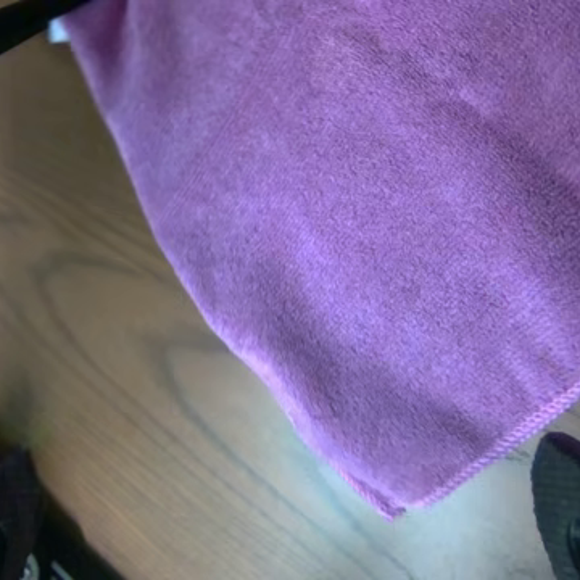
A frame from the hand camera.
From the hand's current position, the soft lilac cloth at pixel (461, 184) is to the right.
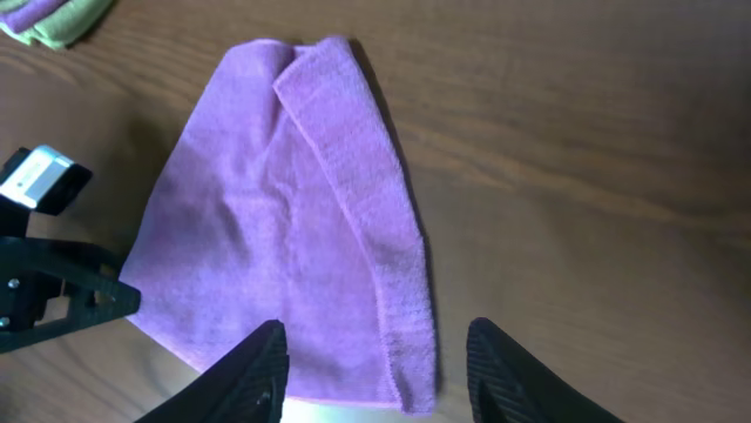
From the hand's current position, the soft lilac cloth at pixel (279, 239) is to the left.
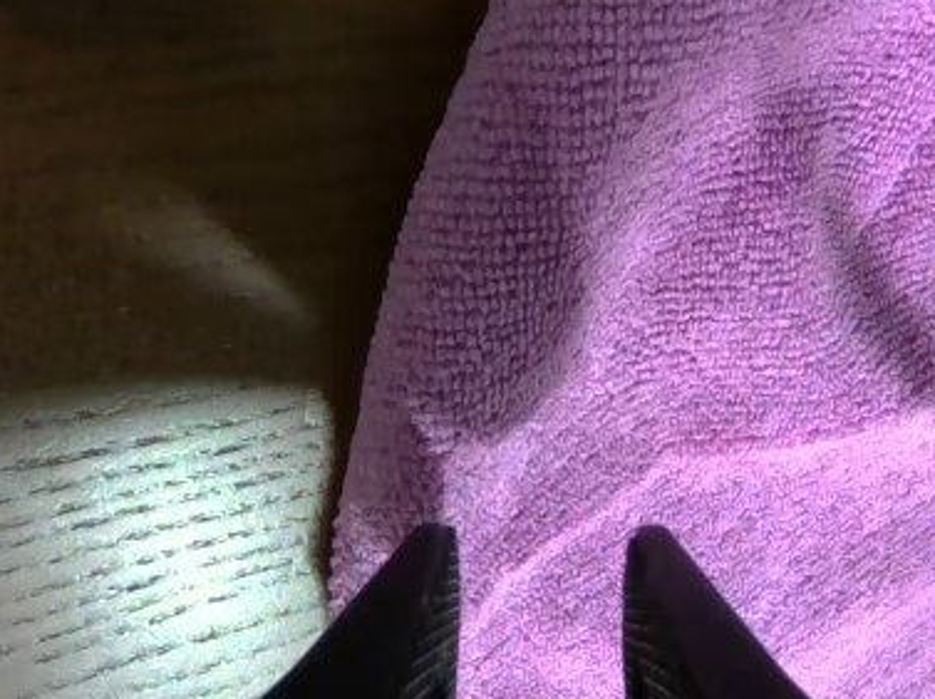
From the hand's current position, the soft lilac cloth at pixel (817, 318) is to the right.
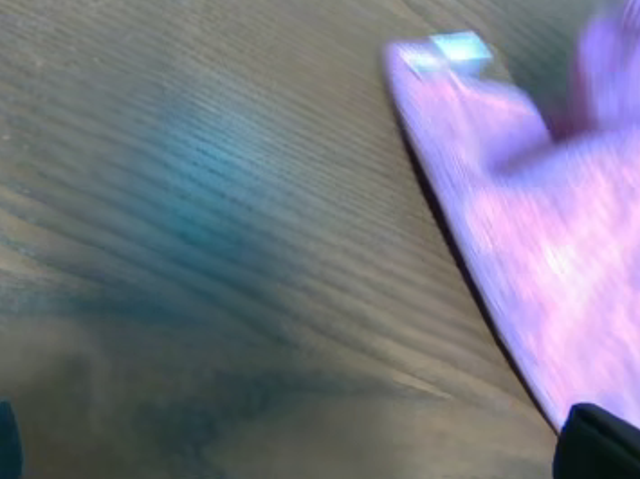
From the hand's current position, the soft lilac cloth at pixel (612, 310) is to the right.
